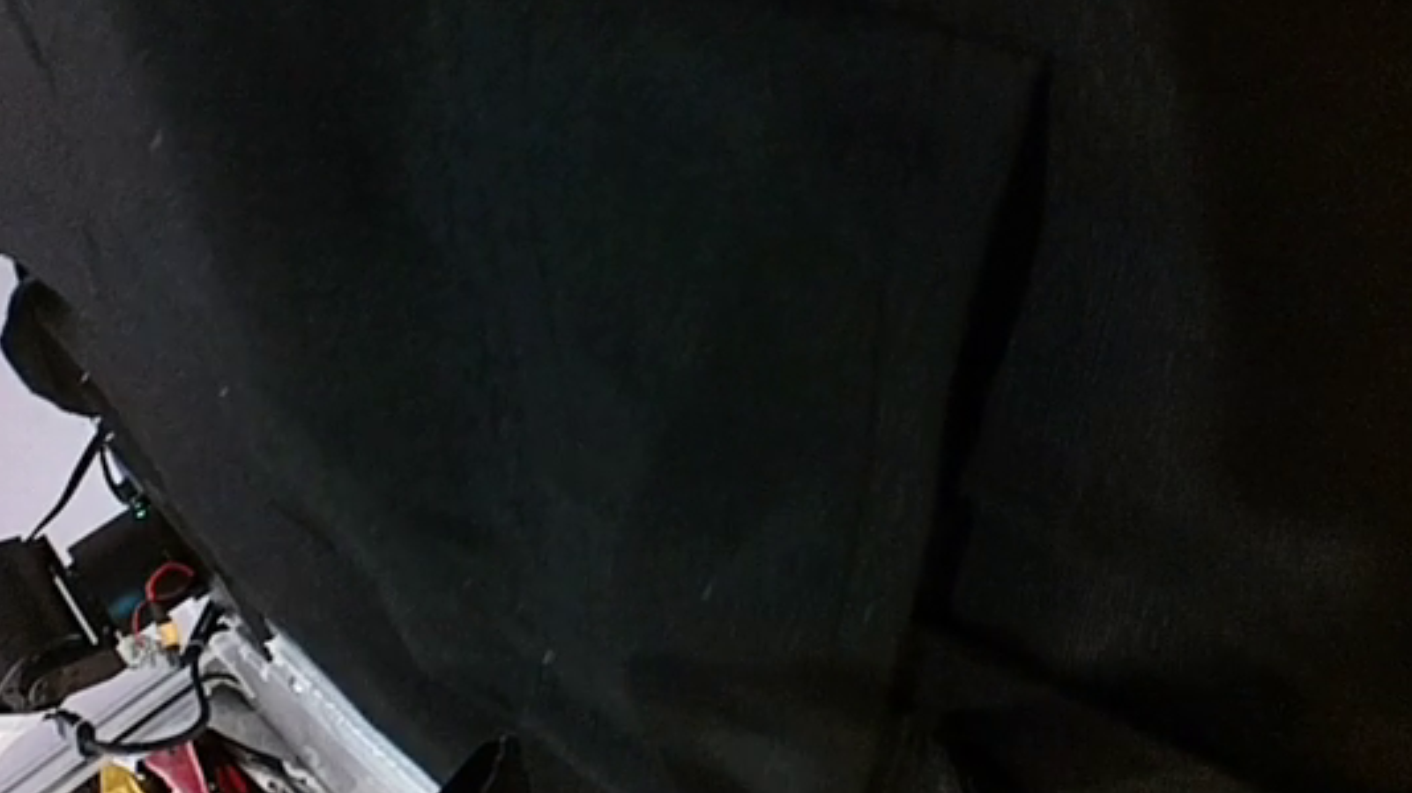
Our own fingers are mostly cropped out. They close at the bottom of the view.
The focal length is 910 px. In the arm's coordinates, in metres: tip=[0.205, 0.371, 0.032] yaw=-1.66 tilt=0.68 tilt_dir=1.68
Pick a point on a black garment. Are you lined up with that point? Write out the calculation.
Black garment: pixel (1259, 487)
Where the gripper would land if lowered vertically: (780, 724)
Offset right in the image ≈ 0.037 m
Offset up in the image ≈ 0.054 m
Image right, in the arm's axes = (cos(yaw), sin(yaw)) = (cos(-1.66), sin(-1.66)) = (-0.089, -0.996)
Image up, in the arm's axes = (-sin(yaw), cos(yaw)) = (0.996, -0.089)
Move = offset right * image right + offset up * image up = 0.037 * (-0.089, -0.996) + 0.054 * (0.996, -0.089) = (0.050, -0.042) m
Target = tip + move = (0.205, 0.371) + (0.050, -0.042) = (0.255, 0.329) m
Distance to move = sqrt(0.050^2 + (-0.042)^2) = 0.065 m
Lined up (within 0.02 m)? 0.065 >= 0.02, so no
